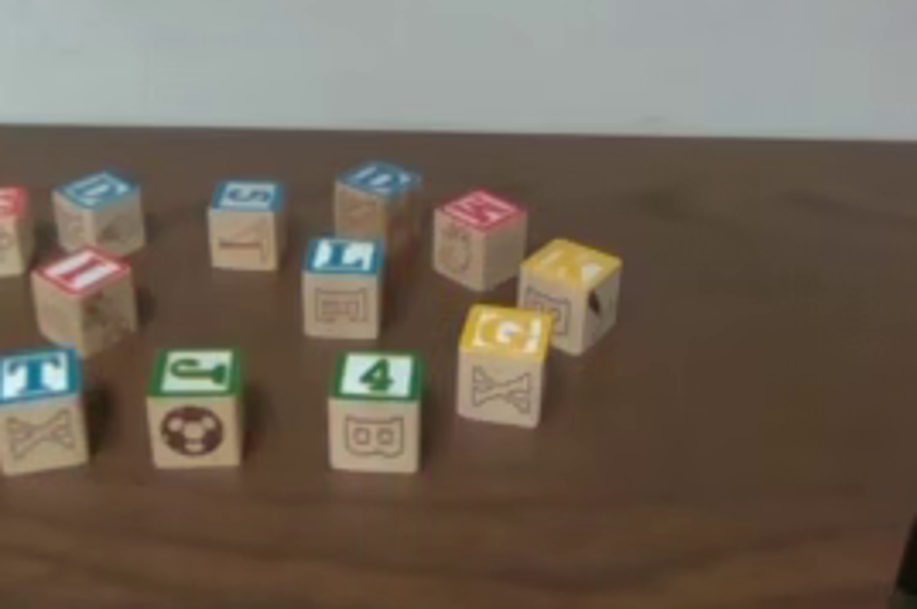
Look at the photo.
Prompt: I'm wondering whether the cube near (569, 275) is less wide than 20 mm.
1) No
2) Yes
Response: 1

